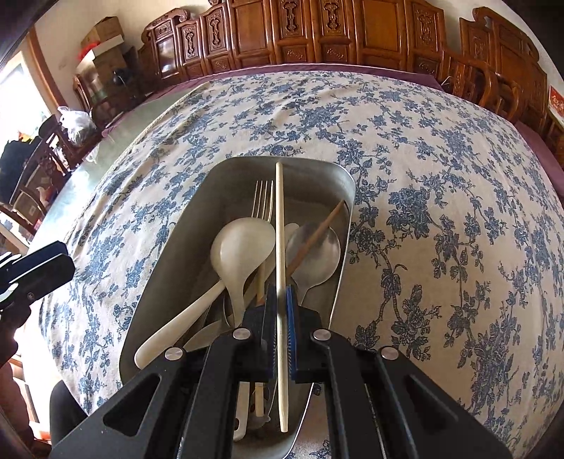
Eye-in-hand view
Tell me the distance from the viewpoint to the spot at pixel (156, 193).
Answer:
264 mm.
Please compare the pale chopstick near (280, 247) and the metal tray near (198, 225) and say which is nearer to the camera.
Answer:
The pale chopstick.
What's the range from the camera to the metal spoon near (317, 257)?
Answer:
158 mm.
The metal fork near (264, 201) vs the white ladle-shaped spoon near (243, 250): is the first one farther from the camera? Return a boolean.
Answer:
True
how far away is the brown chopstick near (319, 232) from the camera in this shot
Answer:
161 mm.
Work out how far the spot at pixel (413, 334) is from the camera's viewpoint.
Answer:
130 mm.
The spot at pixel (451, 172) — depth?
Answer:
203 mm.
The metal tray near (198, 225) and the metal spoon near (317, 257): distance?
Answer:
99 mm.
